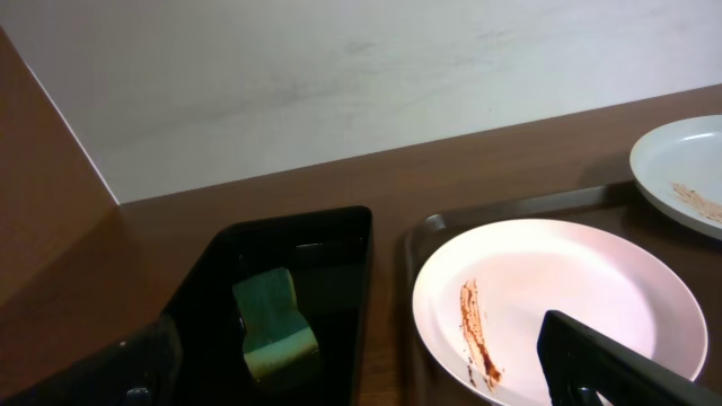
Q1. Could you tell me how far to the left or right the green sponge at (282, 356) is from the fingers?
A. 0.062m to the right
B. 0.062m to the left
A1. B

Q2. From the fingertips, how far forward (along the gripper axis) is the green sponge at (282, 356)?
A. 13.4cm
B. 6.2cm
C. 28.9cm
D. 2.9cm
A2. A

